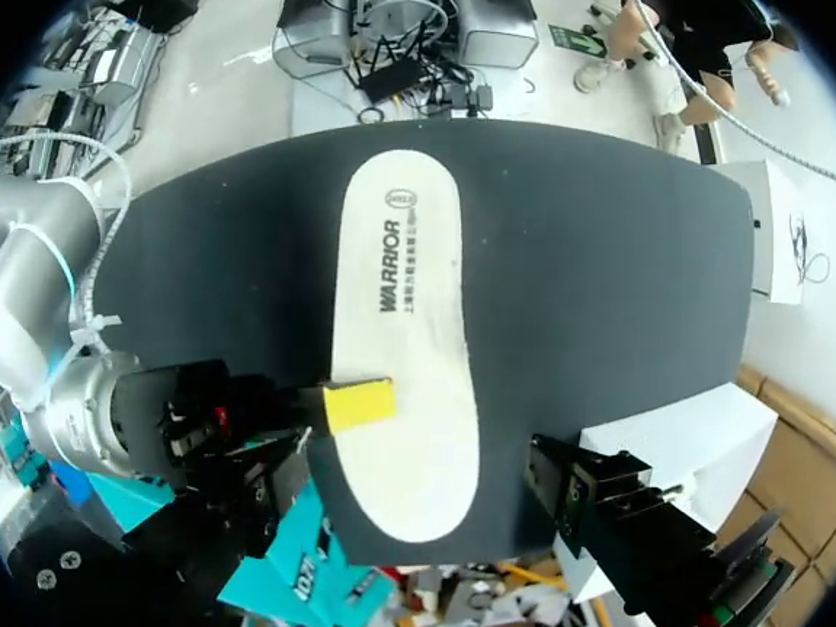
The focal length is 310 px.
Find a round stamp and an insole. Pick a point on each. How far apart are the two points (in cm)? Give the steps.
Round stamp: at (403, 198), depth: about 15.9 cm
Insole: at (415, 370), depth: about 16.7 cm
Offset across the image: about 9.5 cm
Depth offset = 16.7 - 15.9 = 0.8 cm
Straight-line distance = sqrt(offset across the image^2 + depth offset^2) = sqrt(9.5^2 + 0.8^2) = 9.5 cm
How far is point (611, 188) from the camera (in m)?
0.271
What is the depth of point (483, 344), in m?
0.326
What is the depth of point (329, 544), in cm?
38.9
